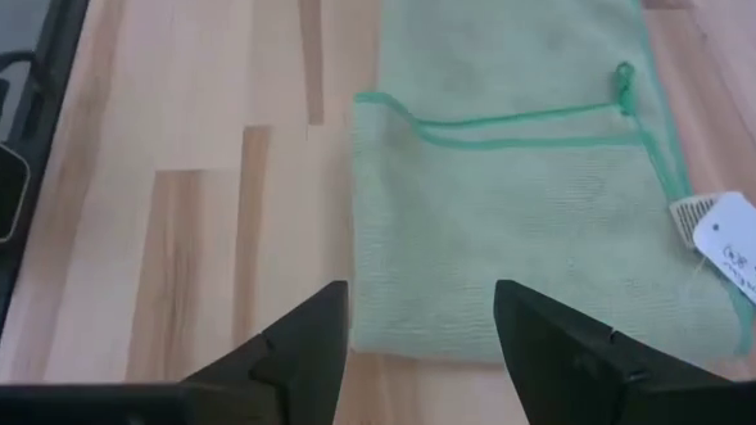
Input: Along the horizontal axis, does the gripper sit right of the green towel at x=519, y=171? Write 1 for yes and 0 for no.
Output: 0
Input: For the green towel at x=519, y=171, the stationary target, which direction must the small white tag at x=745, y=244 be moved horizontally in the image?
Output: Left.
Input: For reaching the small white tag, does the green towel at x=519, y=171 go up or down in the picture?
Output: Down.
